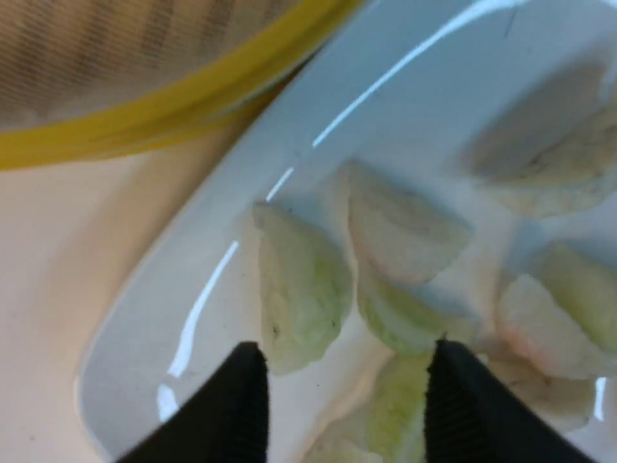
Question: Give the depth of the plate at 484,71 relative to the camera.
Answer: I'd say 17.6 centimeters.

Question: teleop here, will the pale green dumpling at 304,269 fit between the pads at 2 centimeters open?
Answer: Nope

